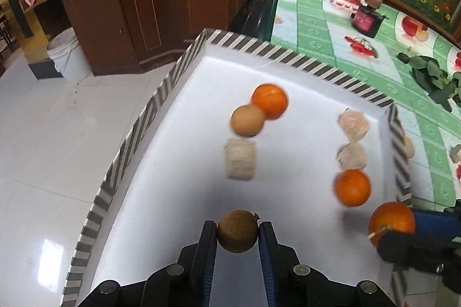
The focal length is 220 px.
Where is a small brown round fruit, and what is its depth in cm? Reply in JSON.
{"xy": [238, 237], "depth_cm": 11.2}
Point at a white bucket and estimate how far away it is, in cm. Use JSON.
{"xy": [67, 55], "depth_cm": 102.4}
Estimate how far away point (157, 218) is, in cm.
15.1
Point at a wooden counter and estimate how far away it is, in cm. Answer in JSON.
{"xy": [167, 8], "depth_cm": 97.9}
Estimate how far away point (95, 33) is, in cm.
93.3
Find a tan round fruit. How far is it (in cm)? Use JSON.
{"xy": [247, 120], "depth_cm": 17.1}
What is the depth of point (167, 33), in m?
1.138
